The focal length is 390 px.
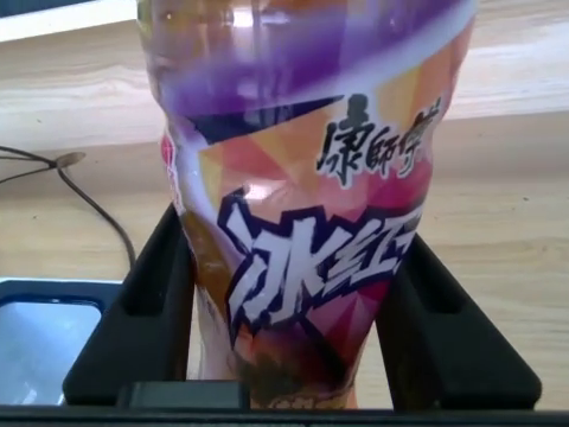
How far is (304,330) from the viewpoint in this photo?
0.087 metres

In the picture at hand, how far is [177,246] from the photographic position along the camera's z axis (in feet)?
0.318

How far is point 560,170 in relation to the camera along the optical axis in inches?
13.52

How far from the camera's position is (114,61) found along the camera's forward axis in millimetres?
463

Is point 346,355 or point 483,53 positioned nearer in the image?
point 346,355

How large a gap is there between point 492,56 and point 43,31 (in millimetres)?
433

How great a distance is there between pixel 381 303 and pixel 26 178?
20.18 inches

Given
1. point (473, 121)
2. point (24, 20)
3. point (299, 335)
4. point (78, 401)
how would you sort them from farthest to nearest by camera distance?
1. point (473, 121)
2. point (24, 20)
3. point (299, 335)
4. point (78, 401)

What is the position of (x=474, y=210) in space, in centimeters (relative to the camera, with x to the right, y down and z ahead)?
(14.7, -0.2, 31.3)

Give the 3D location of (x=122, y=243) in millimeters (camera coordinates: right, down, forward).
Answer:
(-141, 27, 330)

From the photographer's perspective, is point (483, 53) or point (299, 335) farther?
point (483, 53)

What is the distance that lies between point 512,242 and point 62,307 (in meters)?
0.282

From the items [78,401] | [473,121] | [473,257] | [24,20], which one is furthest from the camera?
[473,121]

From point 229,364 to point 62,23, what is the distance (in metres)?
0.375

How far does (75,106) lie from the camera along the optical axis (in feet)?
1.651

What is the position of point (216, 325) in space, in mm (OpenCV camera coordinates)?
(-17, 28, 96)

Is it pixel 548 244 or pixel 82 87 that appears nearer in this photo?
pixel 548 244

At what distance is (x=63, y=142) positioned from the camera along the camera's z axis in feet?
1.760

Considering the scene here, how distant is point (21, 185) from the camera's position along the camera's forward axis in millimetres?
451

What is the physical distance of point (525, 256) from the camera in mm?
269

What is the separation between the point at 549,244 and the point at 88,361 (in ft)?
0.978

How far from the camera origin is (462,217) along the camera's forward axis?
30.7 centimetres
